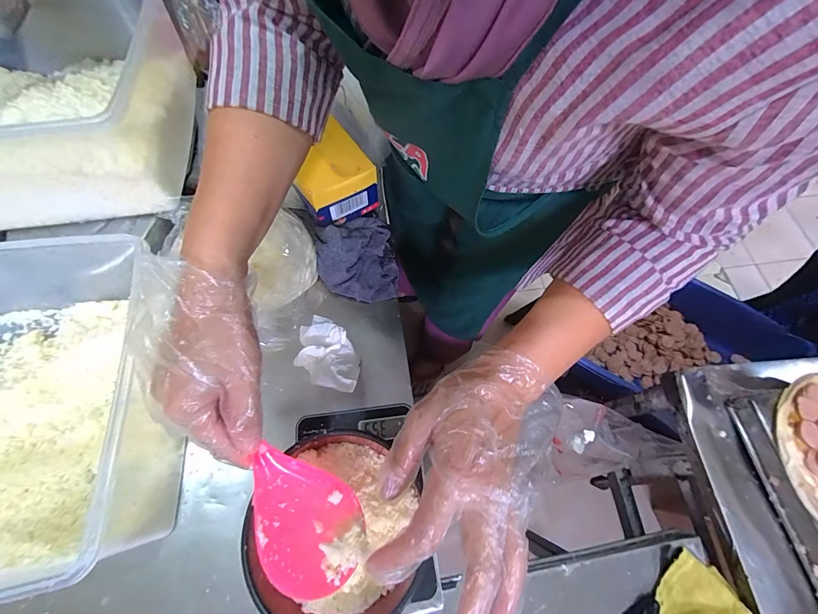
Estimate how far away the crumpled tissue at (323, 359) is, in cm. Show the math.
Edge pixels: (293, 360), (359, 377)
Physical size: about 7.7 cm
Size in the image = sqrt((359 - 293)^2 + (377 - 360)^2) = 68 px
Focal length: about 360 px
Depth = focal length * physical size / size in the image = 360 * 7.7 / 68 = 40.8 cm
